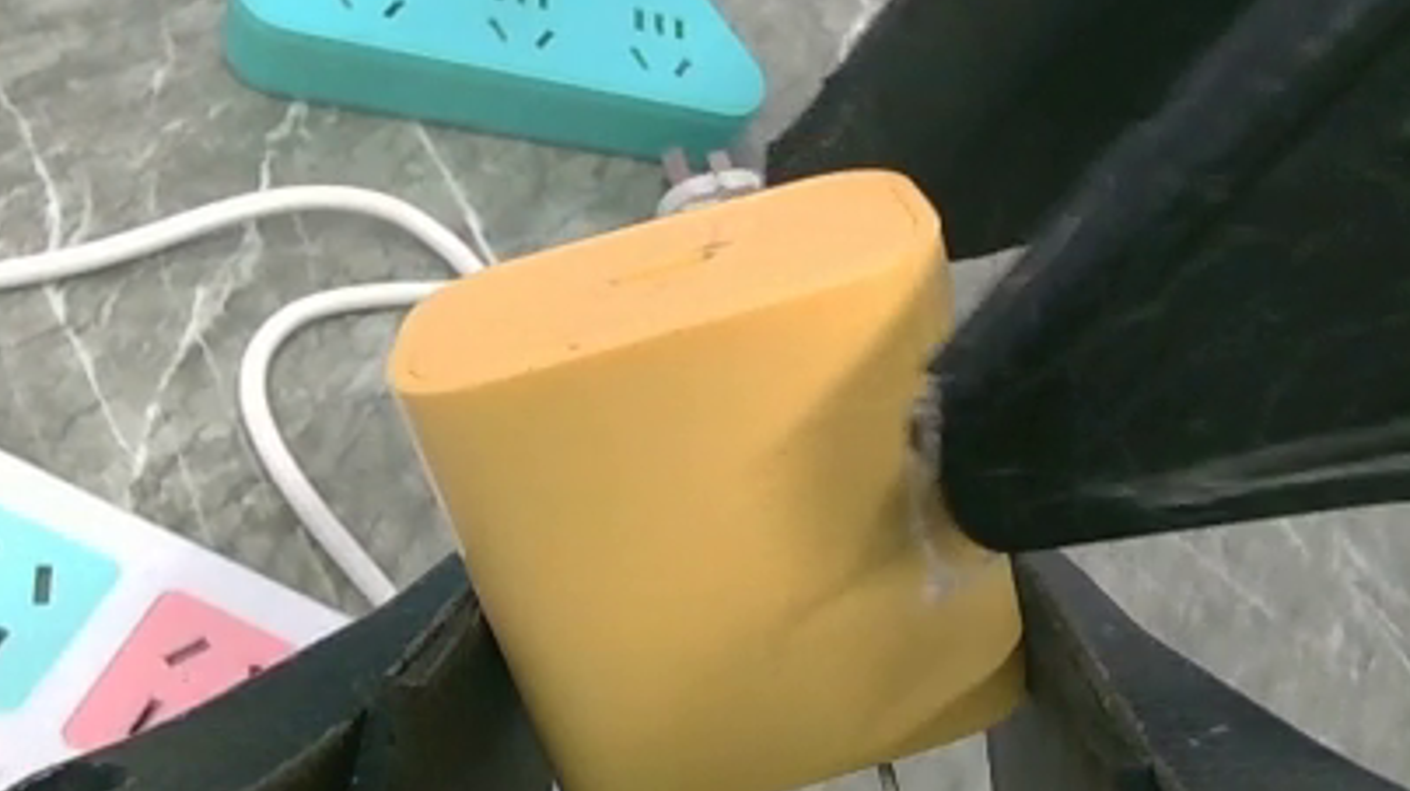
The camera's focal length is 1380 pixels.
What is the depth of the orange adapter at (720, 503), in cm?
11.2
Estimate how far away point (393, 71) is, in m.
0.370
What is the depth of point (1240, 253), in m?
0.079
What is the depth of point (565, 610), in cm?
10.3
